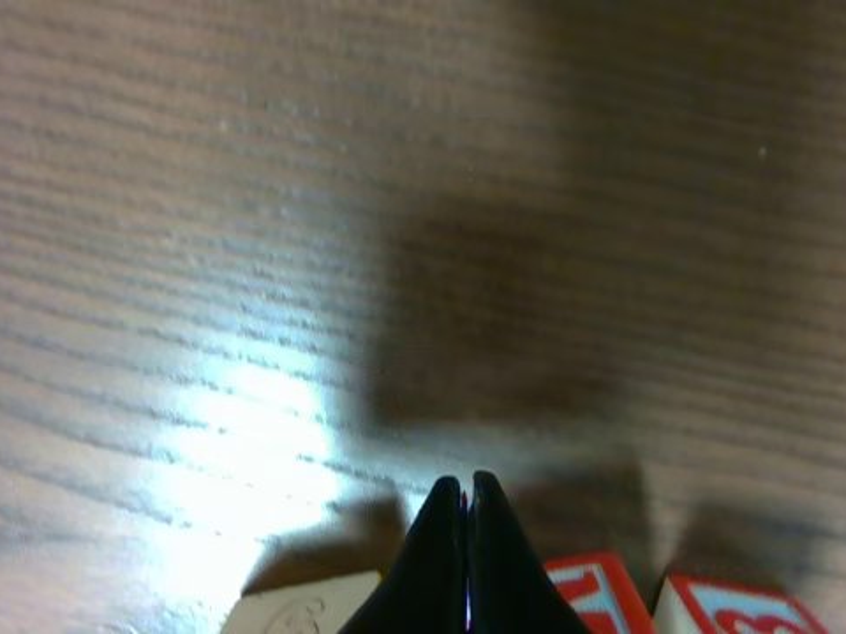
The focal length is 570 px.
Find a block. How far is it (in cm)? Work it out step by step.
Location: (705, 606)
Edges: (658, 604), (799, 604)
Apparent span = 799 - 658 = 141 px
Physical span ≈ 3.0 cm
Depth = focal length * physical span / apparent span = 570 * 3.0 / 141 = 12.1 cm
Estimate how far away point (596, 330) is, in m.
0.112
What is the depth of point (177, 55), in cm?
10.3
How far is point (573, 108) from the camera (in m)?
0.105
